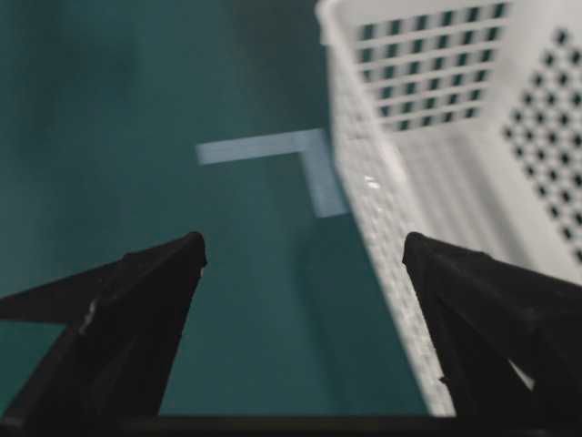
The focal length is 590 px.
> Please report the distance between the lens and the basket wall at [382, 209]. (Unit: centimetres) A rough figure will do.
28 centimeters
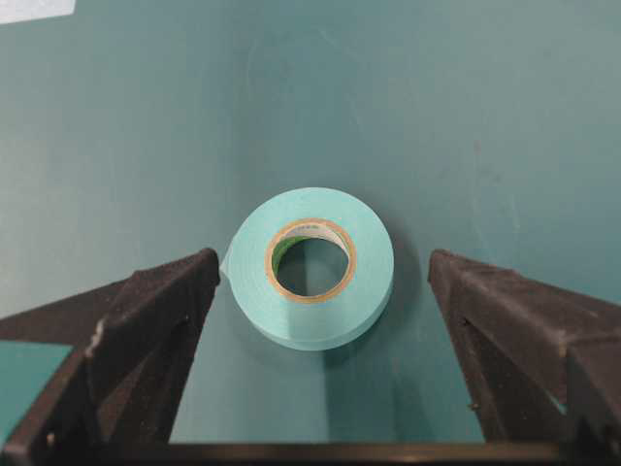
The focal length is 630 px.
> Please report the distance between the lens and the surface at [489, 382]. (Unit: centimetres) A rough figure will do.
12 centimeters
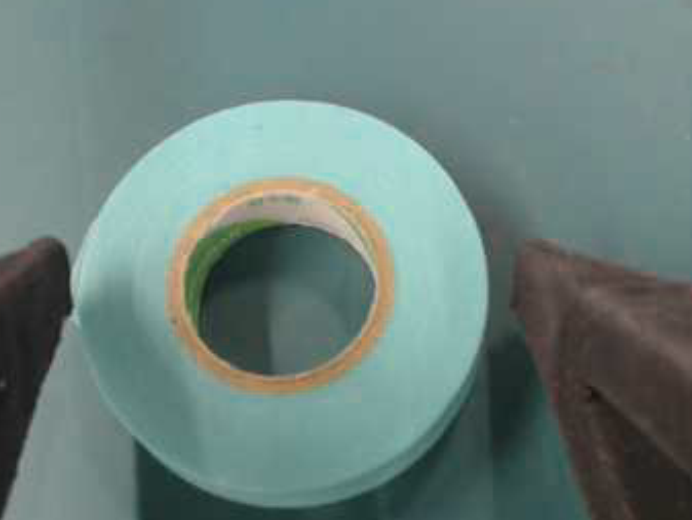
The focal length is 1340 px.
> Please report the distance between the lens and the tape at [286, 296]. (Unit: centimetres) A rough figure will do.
18 centimeters
